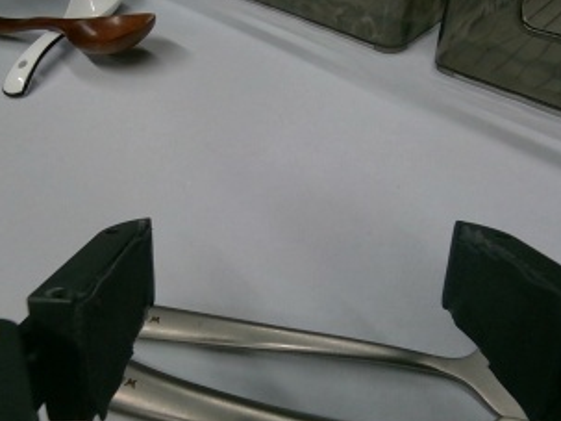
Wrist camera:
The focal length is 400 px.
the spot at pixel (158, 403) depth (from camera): 110mm
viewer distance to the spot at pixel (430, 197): 157mm
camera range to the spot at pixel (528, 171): 160mm
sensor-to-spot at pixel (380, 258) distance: 142mm
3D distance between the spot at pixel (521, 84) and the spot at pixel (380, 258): 110mm
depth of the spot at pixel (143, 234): 85mm
